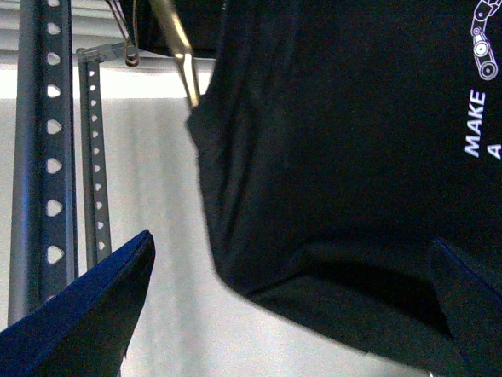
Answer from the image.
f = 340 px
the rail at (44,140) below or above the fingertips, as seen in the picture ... above
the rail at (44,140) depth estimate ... 386 millimeters
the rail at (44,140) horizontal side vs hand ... left
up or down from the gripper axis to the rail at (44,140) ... down
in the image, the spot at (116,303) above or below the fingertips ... below
